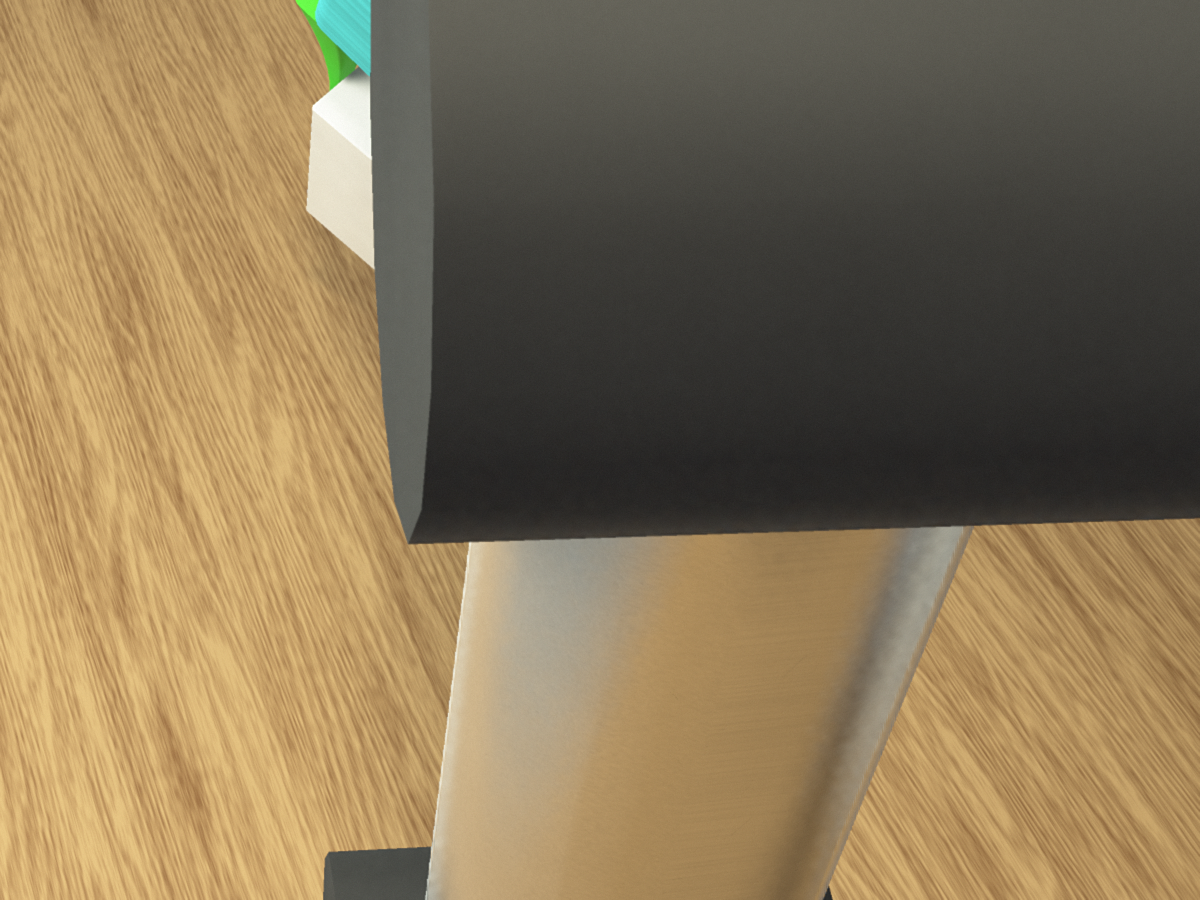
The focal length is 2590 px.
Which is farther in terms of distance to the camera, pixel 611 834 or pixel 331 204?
pixel 331 204

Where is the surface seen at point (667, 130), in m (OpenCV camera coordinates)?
(0.008, -0.037, 0.303)

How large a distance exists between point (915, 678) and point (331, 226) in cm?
31.0

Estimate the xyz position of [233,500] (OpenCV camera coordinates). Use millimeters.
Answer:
(-145, 20, 1024)

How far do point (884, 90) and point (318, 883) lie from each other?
0.606 m

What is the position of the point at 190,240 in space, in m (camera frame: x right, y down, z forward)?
(-0.184, -0.094, 1.166)

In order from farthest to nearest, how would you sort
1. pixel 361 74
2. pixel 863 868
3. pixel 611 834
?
pixel 361 74
pixel 863 868
pixel 611 834

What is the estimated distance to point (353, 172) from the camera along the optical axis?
1024mm

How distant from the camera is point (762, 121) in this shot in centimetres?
30.4

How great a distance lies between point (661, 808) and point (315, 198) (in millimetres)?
670

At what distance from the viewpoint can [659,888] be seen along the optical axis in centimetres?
45.4

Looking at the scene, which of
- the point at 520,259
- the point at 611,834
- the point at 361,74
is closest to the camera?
the point at 520,259

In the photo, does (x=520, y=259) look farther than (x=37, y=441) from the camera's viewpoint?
No

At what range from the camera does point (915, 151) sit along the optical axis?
0.307 m

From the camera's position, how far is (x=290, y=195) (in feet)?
3.941

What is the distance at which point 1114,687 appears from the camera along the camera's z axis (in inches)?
38.38

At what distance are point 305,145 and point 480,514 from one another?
92.6 centimetres

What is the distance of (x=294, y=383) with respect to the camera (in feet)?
3.567

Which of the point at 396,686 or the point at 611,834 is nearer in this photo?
the point at 611,834

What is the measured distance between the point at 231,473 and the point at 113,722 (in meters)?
0.147

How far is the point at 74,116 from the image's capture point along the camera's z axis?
1242 mm

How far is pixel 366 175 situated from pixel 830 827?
0.598m

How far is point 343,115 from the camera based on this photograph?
1009mm
